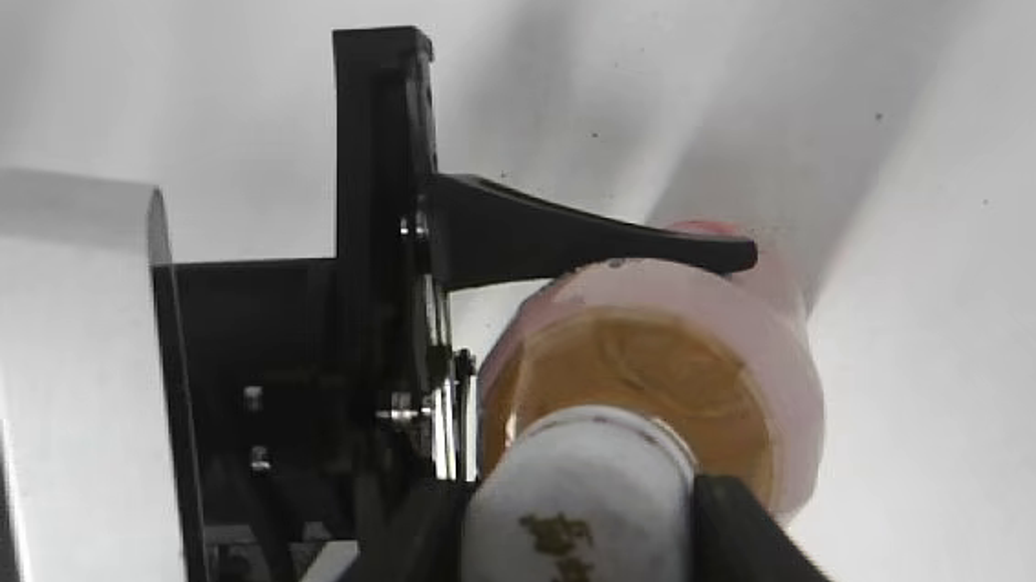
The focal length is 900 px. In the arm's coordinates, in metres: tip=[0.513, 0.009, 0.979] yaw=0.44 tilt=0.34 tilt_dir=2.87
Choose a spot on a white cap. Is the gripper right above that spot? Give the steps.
White cap: at (575, 546)
Spot straight below the gripper: (581, 544)
Offset right in the picture ≈ 0.003 m
Offset up in the picture ≈ 0.007 m
Picture right, in the arm's axes = (cos(yaw), sin(yaw)) = (cos(0.44), sin(0.44)) = (0.905, 0.426)
Picture up, in the arm's axes = (-sin(yaw), cos(yaw)) = (-0.426, 0.905)
Move = offset right × picture right + offset up × picture up = 0.003 × (0.905, 0.426) + 0.007 × (-0.426, 0.905) = (0.000, 0.008) m
Target = tip + move = (0.513, 0.009) + (0.000, 0.008) = (0.513, 0.017) m
Distance to move = √(0.000² + 0.008²) = 0.008 m
Lined up (within 0.02 m)? 0.008 < 0.02, so yes
